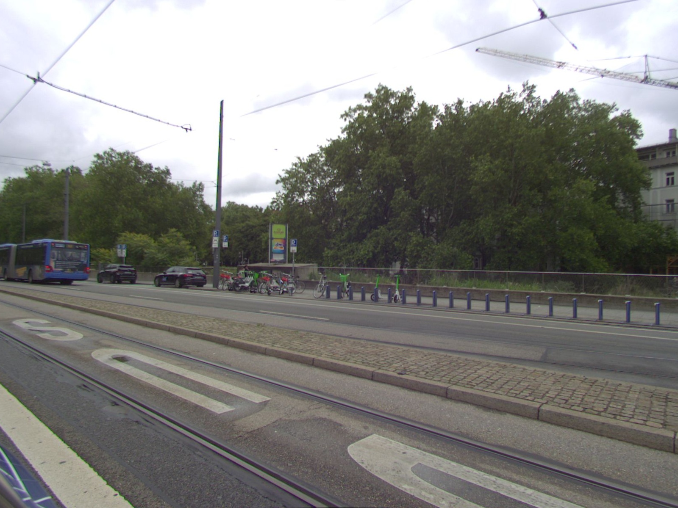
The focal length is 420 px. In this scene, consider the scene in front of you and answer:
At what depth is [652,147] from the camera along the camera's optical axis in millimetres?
55058

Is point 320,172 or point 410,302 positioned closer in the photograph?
point 410,302

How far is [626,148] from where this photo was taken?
4629 centimetres

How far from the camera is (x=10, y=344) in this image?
728 cm

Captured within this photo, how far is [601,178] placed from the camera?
4601 cm

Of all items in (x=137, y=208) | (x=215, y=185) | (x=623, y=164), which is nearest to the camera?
(x=215, y=185)

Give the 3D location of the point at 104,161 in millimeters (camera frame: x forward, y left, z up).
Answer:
(62563, 34569, 13219)

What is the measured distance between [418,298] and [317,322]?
11081 millimetres

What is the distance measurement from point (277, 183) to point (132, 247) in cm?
2192

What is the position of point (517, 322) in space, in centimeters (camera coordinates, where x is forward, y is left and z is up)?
(1184, -501, -188)

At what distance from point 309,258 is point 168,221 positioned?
25.8m

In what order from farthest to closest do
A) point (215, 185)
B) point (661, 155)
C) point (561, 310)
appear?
1. point (661, 155)
2. point (215, 185)
3. point (561, 310)

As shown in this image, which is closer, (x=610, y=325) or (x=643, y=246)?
(x=610, y=325)

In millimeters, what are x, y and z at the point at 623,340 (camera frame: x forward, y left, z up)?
(8730, -5929, -1751)

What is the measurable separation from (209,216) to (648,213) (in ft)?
221

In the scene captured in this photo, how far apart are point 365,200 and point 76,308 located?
38.9 meters

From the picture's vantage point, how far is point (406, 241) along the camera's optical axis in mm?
45990

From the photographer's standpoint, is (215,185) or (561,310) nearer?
(561,310)

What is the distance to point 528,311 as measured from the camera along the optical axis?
1497cm

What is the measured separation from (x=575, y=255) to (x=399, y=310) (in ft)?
101

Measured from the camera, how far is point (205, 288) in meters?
29.4

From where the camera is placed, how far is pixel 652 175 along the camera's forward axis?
55059 mm

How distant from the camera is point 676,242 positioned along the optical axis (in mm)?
44776
